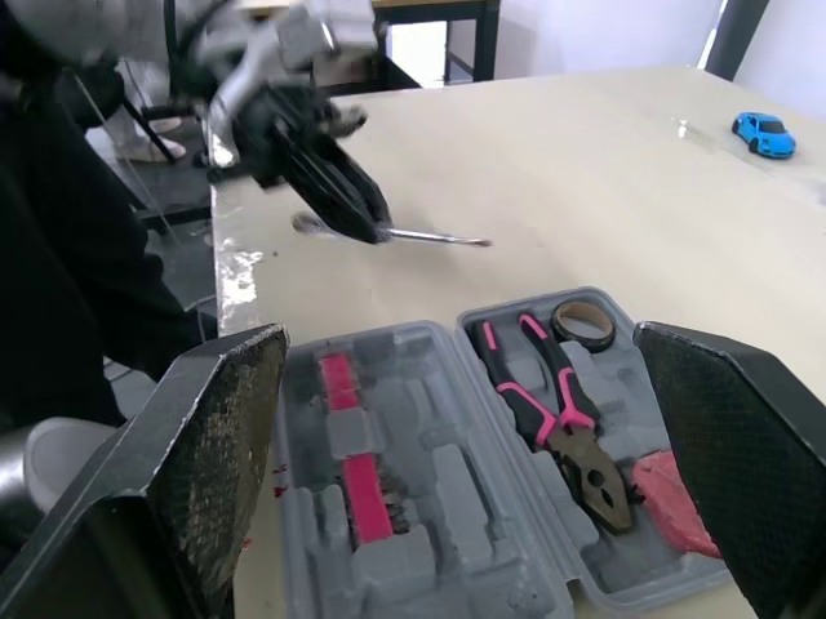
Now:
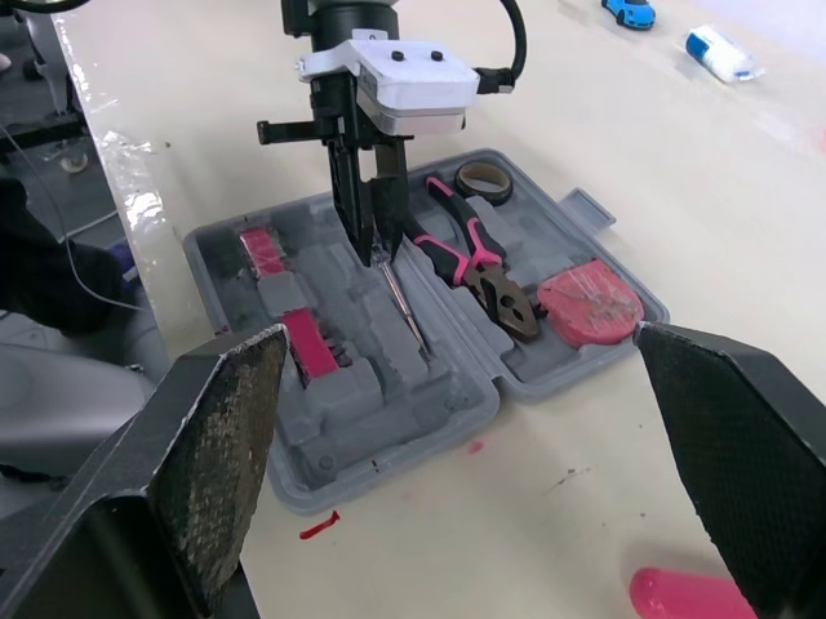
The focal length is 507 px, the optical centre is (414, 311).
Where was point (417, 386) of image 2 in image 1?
[477, 571]
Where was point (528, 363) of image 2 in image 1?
[616, 560]
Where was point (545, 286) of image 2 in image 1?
[644, 465]
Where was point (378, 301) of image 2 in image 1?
[449, 455]
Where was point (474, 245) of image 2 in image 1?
[563, 401]
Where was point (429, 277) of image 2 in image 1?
[507, 435]
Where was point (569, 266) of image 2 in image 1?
hidden
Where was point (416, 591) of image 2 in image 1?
out of view
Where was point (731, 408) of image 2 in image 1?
on the gripper
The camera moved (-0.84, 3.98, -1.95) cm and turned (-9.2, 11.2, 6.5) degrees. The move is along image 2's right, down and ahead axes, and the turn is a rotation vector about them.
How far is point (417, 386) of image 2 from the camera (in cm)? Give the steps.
In image 1: (477, 571)
Lens distortion: small
Without the rotation = (477, 571) rotated by (9.2, -11.2, -6.5) degrees = (399, 471)
Parallax in y = 471 - 386 = 85 px
Pixels from centre = 471 - 311 = 160 px
Depth = (focal length · move down - pixels from centre · move ahead) / parallax = (507 · 3.98 - 160 · (-1.95)) / 85 = (2017.86 - (-312)) / 85 = 2329.86 / 85 = 27.4 cm
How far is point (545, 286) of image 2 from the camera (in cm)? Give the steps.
In image 1: (644, 465)
Lens distortion: small
Without the rotation = (644, 465) rotated by (9.2, -11.2, -6.5) degrees = (538, 354)
Parallax in y = 354 - 286 = 68 px
Pixels from centre = 354 - 311 = 43 px
Depth = (focal length · move down - pixels from centre · move ahead) / parallax = (507 · 3.98 - 43 · (-1.95)) / 68 = (2017.86 - (-83.85)) / 68 = 2101.71 / 68 = 30.9 cm
